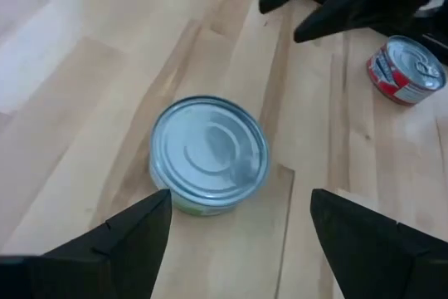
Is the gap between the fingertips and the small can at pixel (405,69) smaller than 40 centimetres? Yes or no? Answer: Yes
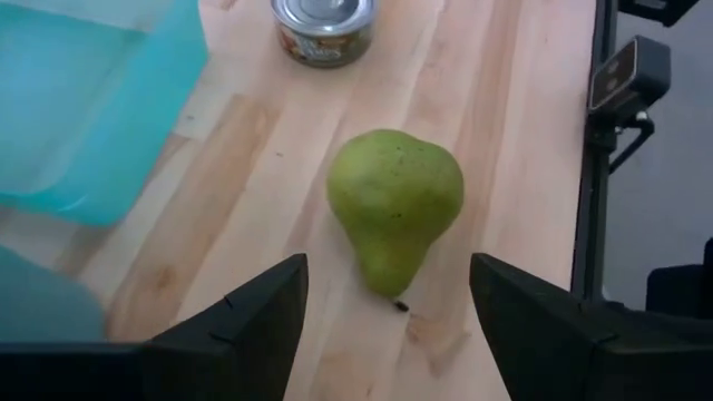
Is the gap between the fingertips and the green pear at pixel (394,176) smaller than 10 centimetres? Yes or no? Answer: Yes
